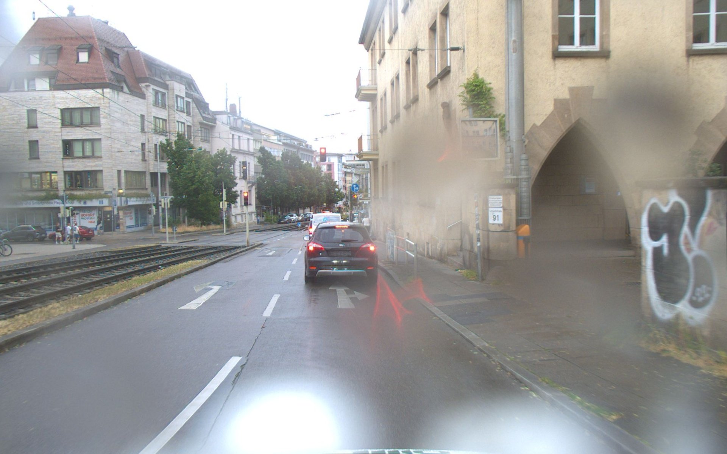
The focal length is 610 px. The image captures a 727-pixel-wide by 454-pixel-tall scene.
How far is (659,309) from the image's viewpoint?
7.11 meters

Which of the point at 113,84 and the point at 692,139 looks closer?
the point at 692,139

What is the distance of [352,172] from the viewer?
145 ft

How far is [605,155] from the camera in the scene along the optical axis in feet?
62.8

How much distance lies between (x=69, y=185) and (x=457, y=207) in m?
58.0

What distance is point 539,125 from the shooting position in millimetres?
15775

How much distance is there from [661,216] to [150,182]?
7204 centimetres

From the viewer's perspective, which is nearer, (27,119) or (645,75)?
(645,75)

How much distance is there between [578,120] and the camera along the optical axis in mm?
15877

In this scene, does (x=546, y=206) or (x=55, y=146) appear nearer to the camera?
(x=546, y=206)

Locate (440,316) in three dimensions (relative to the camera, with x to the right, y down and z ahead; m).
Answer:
(1.20, 1.51, 10.40)

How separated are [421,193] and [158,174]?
51914 millimetres

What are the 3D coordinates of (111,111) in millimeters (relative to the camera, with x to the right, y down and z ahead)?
(-26992, -11144, 63971)

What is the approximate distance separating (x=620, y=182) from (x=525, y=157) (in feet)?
12.4

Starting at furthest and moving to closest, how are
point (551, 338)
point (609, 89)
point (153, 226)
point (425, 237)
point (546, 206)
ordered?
point (153, 226) > point (425, 237) > point (546, 206) > point (609, 89) > point (551, 338)

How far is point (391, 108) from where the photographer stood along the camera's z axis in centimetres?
3148

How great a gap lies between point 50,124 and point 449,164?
59147 mm

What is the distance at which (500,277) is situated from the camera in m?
13.6

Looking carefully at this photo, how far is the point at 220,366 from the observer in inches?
270

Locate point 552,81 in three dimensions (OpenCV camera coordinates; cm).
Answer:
(472, -348, 1578)

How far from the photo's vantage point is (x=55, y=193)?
213ft

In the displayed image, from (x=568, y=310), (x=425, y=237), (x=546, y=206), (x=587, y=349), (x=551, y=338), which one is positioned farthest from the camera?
(x=425, y=237)

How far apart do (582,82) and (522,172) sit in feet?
10.8
